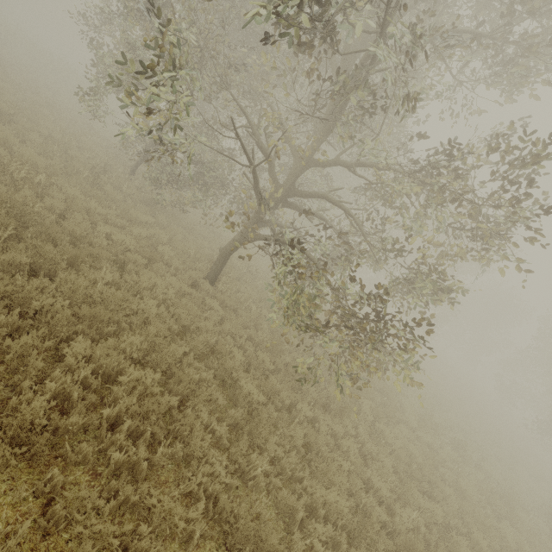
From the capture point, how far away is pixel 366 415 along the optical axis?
8594 millimetres

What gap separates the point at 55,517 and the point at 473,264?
108 feet

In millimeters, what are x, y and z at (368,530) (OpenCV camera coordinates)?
(1609, 4407, 4789)

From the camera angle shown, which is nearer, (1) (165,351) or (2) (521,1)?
(1) (165,351)

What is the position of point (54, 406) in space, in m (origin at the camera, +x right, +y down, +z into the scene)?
(-3.12, 1.84, 3.89)

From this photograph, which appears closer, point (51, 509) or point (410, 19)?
point (51, 509)

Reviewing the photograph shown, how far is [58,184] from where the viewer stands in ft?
29.6

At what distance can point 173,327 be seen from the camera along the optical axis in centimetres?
649

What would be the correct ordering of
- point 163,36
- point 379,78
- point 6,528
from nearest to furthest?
1. point 6,528
2. point 163,36
3. point 379,78

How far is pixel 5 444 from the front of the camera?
3125 millimetres

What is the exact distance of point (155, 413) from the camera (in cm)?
449

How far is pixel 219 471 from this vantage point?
4492mm

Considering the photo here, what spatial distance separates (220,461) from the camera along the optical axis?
4562 millimetres

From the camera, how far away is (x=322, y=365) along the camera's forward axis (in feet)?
31.5

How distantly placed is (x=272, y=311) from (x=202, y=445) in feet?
20.7

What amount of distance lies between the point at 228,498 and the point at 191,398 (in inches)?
67.1

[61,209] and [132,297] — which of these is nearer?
[132,297]

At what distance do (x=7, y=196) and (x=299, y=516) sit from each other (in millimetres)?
8621

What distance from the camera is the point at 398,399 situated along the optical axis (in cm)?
1209

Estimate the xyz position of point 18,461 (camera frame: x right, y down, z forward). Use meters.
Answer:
(-2.98, 2.15, 3.20)

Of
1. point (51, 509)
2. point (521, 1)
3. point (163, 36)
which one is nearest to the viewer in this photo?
point (51, 509)

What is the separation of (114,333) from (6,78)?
1944 cm
